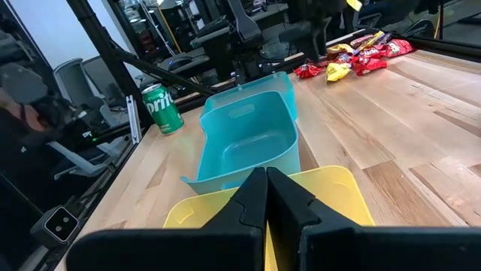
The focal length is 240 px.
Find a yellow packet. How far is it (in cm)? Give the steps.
Pixel: (338, 70)
Opposite edges: (326, 72), (348, 72)
Size in the image = 348 − 326 = 22 px
Actual size ≈ 4.8 cm
Distance from the camera = focal length × actual size / size in the image = 240 × 4.8 / 22 = 52.4 cm
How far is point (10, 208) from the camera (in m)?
1.782
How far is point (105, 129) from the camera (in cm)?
85.7
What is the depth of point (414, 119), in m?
0.349
